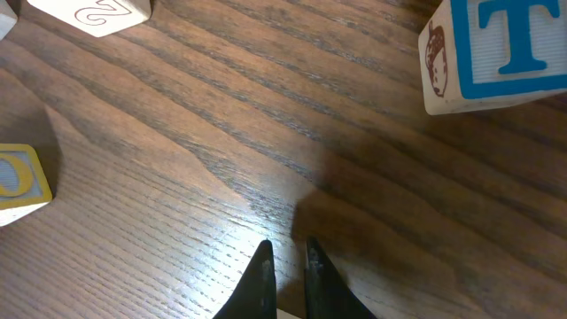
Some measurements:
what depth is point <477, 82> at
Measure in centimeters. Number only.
7.4
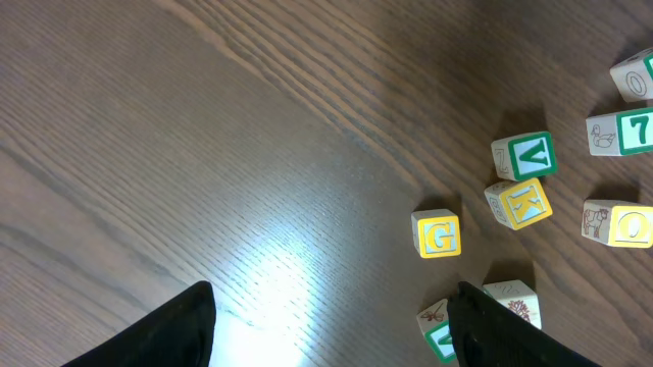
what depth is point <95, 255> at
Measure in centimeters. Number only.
30.1
